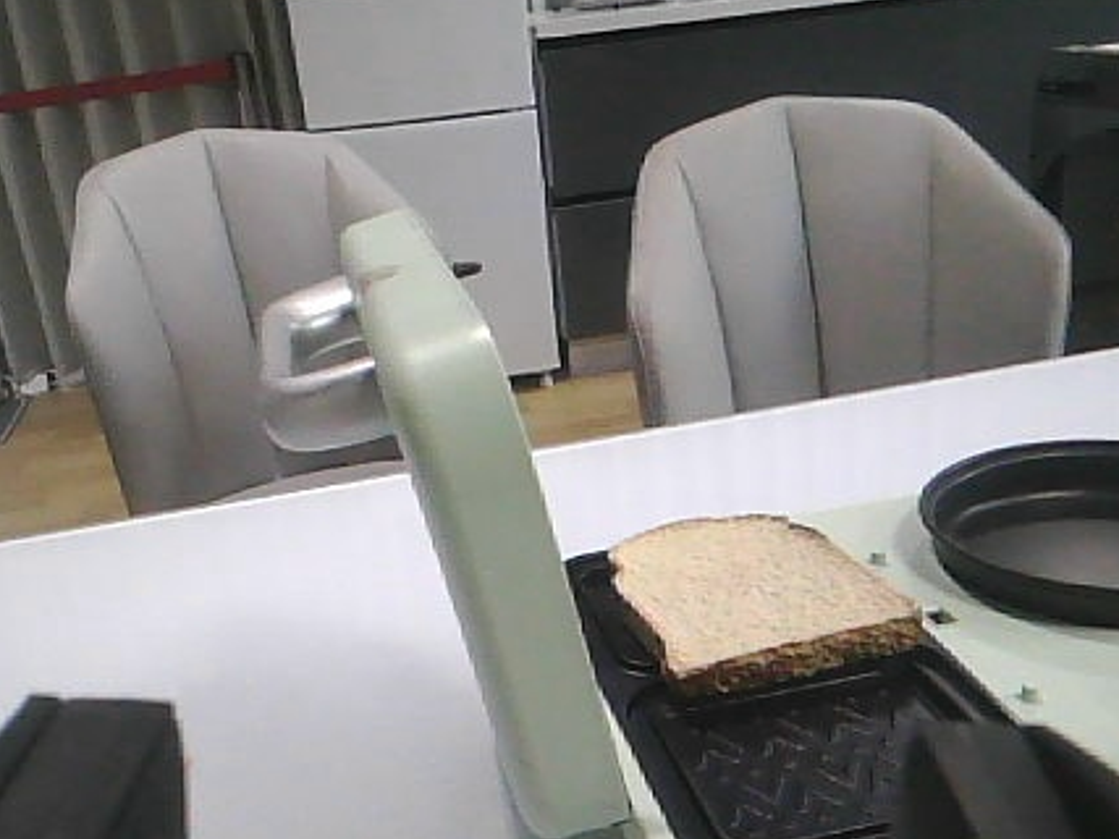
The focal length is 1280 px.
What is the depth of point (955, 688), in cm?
48.5
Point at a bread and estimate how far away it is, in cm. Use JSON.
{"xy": [745, 604], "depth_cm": 53.7}
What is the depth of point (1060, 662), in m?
0.496
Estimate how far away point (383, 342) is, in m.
0.364
